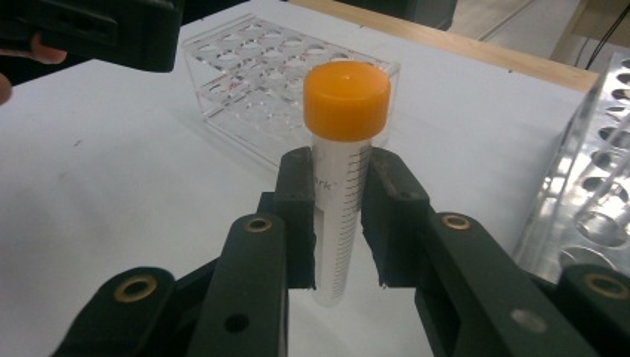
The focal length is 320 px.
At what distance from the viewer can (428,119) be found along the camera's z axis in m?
0.30

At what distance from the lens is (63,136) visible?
0.969ft

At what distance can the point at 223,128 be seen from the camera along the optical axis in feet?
0.97

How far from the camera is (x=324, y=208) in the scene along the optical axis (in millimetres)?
91

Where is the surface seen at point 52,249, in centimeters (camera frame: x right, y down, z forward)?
(-17.4, 4.7, 21.3)

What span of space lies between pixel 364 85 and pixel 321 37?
0.39 metres

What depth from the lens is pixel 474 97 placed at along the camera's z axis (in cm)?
32.3

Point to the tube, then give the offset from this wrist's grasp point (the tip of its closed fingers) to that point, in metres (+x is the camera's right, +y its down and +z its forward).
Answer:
(345, 149), offset (-0.002, -0.013, -0.039)

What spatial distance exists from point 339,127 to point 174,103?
0.31 m

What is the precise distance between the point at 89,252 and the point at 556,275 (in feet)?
0.84

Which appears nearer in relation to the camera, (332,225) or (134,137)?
(332,225)

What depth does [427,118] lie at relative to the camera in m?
0.30

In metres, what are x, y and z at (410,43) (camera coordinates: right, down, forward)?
(0.122, -0.170, 0.407)

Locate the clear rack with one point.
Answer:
(275, 67)

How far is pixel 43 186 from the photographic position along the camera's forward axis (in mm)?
252

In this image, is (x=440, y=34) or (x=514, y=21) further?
(x=514, y=21)

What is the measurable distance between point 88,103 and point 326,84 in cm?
35.9

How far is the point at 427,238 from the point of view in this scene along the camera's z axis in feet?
0.24

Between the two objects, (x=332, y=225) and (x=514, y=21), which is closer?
(x=332, y=225)
